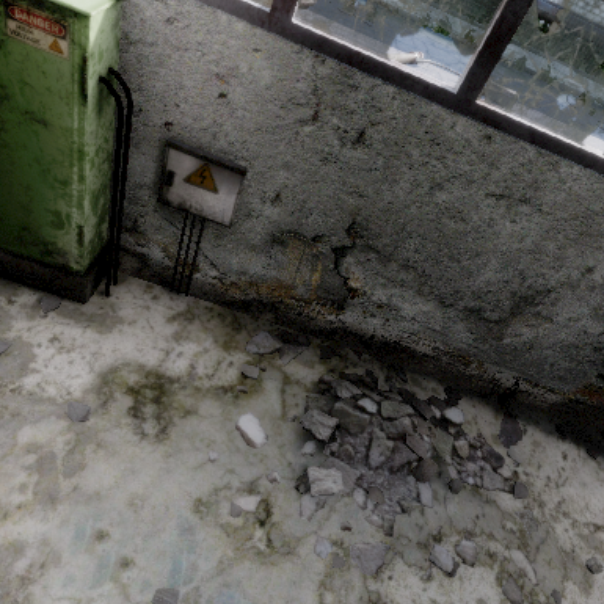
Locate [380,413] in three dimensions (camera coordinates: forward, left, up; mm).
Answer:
(4445, -707, -983)

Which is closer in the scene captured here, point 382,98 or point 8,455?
point 382,98

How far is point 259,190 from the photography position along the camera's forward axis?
404cm

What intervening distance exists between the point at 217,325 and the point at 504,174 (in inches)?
113

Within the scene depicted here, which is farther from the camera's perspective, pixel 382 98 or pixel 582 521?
pixel 582 521

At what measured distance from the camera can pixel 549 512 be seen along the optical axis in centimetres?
459

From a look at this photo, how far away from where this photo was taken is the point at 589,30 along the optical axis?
1890 centimetres

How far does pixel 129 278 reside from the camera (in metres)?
4.92

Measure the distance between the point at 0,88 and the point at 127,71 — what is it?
785 millimetres

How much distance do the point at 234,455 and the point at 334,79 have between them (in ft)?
9.54

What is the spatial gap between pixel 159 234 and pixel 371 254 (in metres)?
1.88

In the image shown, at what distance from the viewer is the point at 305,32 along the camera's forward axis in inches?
126

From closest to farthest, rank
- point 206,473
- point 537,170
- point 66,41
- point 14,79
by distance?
1. point 66,41
2. point 14,79
3. point 537,170
4. point 206,473

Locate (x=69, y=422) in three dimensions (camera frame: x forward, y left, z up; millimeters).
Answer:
(3852, 1700, -886)

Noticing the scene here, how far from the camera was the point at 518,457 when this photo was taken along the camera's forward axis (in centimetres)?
487

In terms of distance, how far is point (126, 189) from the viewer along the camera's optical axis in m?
4.24

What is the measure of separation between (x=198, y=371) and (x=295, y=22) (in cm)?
285

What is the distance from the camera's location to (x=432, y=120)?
3.41m

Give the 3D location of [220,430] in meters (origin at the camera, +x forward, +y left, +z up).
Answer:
(4.16, 0.65, -1.04)

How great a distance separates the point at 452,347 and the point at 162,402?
2.76 m

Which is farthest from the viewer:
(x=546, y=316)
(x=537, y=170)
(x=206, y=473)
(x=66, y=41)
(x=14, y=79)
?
(x=546, y=316)

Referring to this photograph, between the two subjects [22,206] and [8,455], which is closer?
[8,455]

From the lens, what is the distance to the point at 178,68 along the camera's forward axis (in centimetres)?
347
